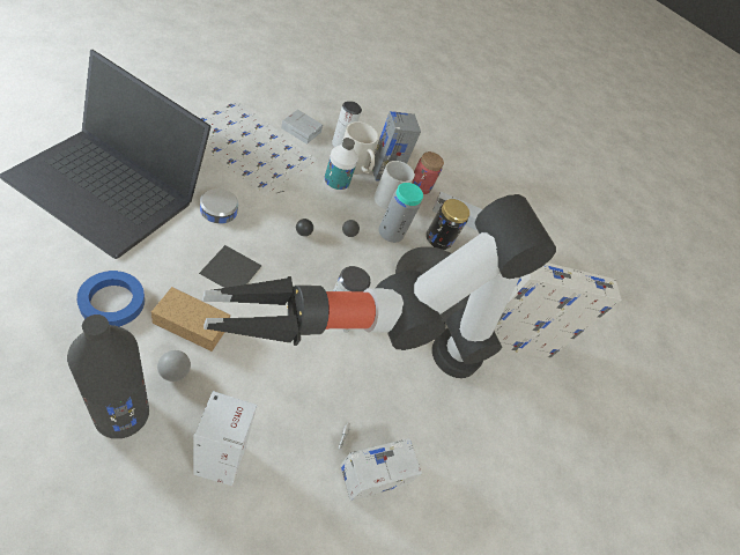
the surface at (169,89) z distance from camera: 1.38 metres.
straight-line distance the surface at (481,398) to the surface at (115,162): 0.98 metres.
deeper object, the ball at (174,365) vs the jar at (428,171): The jar.
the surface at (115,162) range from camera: 1.17 metres.
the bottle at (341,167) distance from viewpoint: 1.26 metres.
